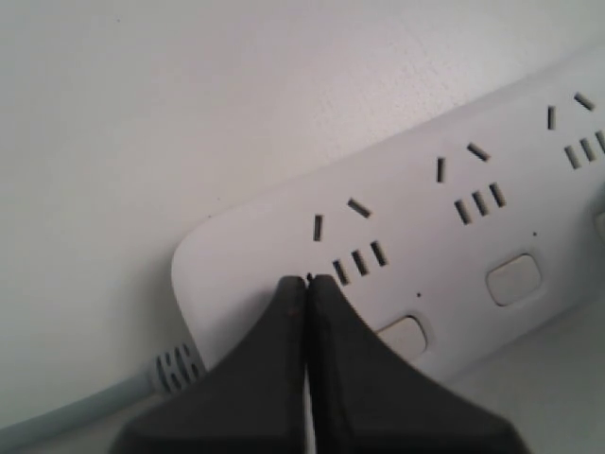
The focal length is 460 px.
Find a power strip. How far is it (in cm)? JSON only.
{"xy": [455, 232], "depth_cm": 14.1}
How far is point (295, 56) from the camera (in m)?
0.167
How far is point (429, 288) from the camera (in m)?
0.138
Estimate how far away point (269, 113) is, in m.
0.163
